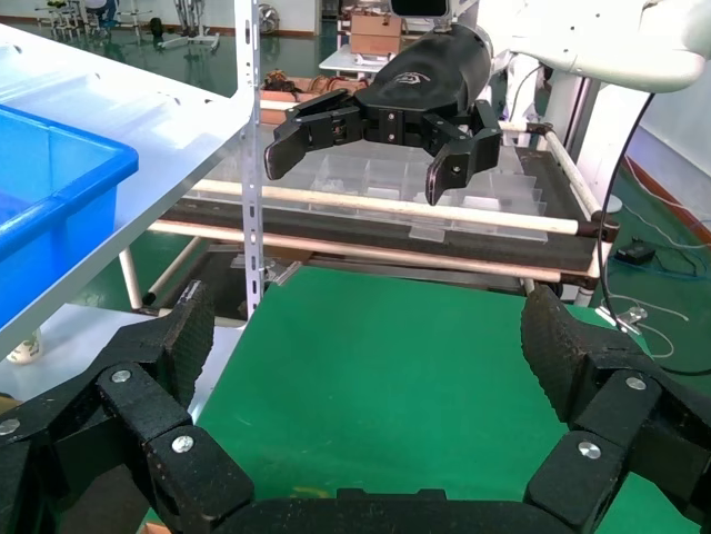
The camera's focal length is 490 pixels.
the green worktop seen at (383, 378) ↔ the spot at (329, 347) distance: 3.3 inches
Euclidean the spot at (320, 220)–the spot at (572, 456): 32.5 inches
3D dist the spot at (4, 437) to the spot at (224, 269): 48.3 inches
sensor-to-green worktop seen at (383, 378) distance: 23.2 inches
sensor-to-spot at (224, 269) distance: 50.5 inches
